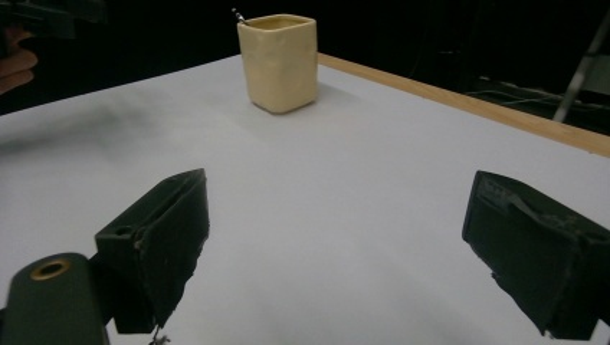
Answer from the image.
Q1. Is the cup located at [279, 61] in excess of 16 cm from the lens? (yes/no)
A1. Yes.

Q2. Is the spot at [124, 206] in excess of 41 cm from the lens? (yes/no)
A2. No.

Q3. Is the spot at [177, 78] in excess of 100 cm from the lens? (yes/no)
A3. No.

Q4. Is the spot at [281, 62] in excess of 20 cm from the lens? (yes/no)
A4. Yes.

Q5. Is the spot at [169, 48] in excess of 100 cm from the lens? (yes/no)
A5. No.

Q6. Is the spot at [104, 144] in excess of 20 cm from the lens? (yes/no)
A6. Yes.

